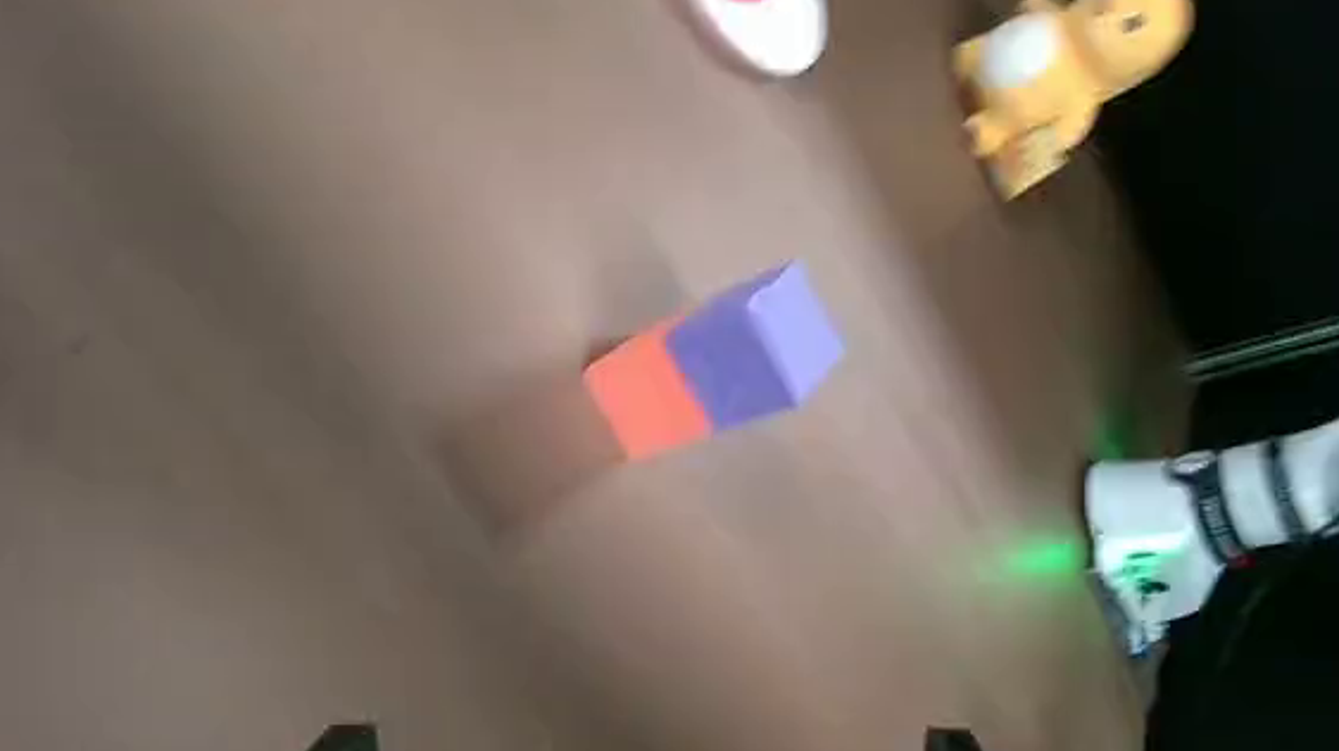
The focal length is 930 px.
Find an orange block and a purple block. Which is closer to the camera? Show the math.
Orange block: pixel (638, 383), depth ≈ 51.2 cm
Purple block: pixel (759, 345), depth ≈ 45.7 cm
Compare the depths: 45.7 < 51.2
Closer to the camera: purple block
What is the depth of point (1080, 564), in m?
1.013
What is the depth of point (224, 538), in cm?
36.4
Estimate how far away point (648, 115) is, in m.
0.629
